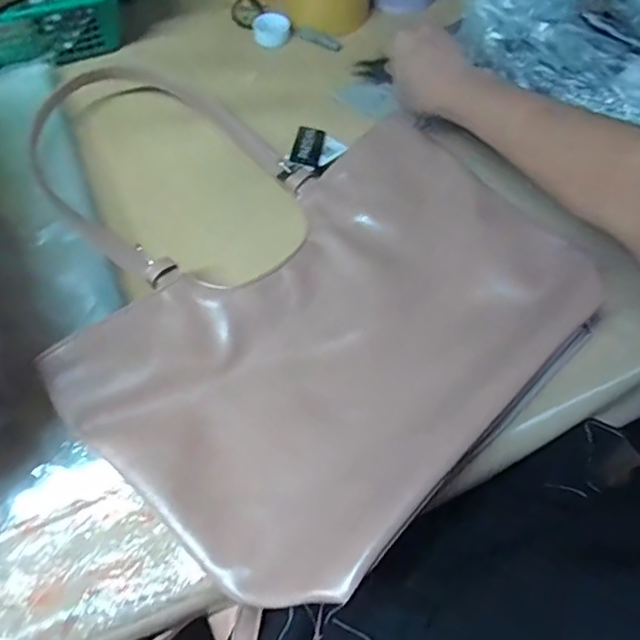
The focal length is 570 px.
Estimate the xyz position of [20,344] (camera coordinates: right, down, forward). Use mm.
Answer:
(-240, 20, 456)

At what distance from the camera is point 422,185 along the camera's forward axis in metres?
0.522

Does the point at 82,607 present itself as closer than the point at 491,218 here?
Yes

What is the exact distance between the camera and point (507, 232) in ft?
1.618

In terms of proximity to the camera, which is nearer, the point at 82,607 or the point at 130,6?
the point at 82,607

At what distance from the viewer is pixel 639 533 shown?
25.5 centimetres

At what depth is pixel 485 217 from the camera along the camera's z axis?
1.650 ft

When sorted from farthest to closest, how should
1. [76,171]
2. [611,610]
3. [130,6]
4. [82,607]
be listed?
[130,6] → [76,171] → [82,607] → [611,610]

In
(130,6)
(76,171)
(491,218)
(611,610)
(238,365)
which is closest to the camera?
(611,610)

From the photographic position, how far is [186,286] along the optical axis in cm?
45.3

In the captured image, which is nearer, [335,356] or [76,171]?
[335,356]

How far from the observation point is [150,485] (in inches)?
15.19

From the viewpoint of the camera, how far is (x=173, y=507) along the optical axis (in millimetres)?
379

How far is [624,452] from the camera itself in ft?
1.653

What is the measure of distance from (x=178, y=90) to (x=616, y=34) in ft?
1.549

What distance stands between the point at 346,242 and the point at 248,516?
24.8 cm

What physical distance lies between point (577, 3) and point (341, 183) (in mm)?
338

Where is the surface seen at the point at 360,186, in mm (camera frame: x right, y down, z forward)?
(37, -122, 519)

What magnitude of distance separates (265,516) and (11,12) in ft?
1.809

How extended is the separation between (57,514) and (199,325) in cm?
16.4

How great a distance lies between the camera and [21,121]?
57.7cm

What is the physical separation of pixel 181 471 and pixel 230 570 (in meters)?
0.074

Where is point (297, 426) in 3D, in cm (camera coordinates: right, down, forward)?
(-1.6, 7.8, 41.7)
